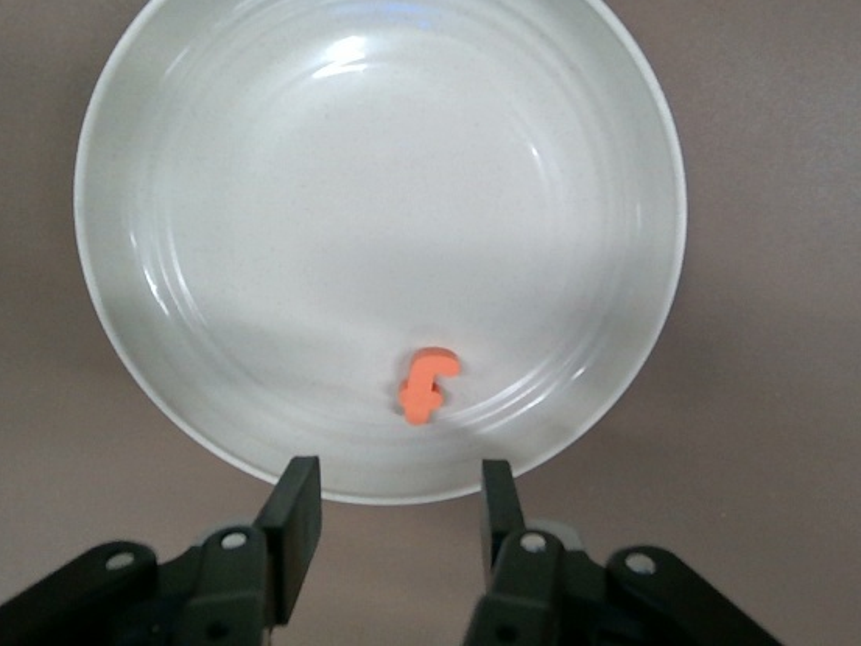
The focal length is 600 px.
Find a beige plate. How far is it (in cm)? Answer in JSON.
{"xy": [223, 86], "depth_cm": 19.8}
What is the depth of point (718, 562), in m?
0.265
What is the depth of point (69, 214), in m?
0.218
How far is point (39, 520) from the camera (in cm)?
25.2
